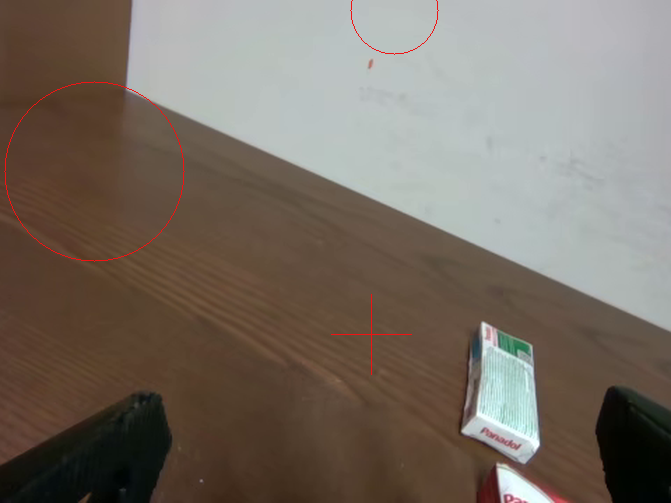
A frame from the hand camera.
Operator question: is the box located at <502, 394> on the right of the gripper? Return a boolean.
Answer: True
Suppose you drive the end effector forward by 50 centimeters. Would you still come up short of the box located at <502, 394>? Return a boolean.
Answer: False
